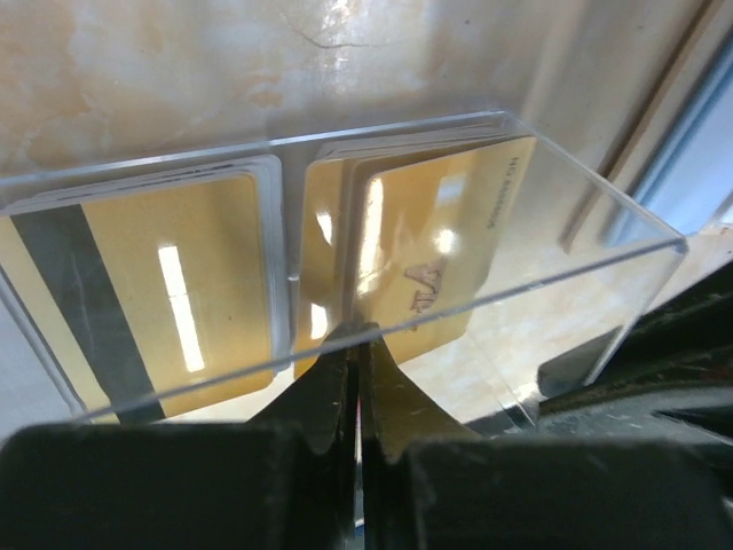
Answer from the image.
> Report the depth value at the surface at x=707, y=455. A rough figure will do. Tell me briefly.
5 inches, roughly.
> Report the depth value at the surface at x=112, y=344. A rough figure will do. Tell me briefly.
5 inches, roughly.
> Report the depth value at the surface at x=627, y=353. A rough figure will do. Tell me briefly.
5 inches, roughly.
